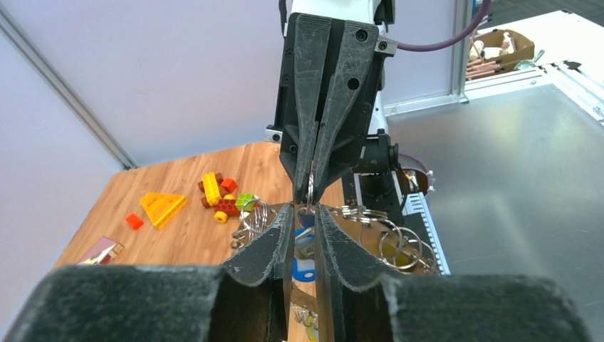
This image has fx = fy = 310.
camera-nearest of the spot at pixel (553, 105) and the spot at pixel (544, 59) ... the spot at pixel (553, 105)
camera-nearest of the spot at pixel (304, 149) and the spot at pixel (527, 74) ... the spot at pixel (304, 149)
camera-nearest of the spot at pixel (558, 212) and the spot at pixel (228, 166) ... the spot at pixel (558, 212)
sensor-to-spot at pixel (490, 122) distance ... 703 mm
